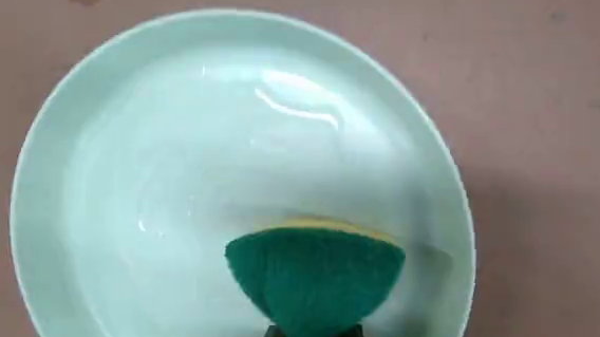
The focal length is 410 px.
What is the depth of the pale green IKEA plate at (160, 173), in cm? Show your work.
Actual span ≈ 17.7 cm
Opposite edges: (10, 216), (466, 197)
Span in the image = √((466 - 10)² + (216 - 197)²) = 456 px
Depth = focal length · actual span / span in the image = 410 · 17.7 / 456 = 15.9 cm
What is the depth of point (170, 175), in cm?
17.0
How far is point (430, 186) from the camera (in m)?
0.150
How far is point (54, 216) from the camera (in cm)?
17.0
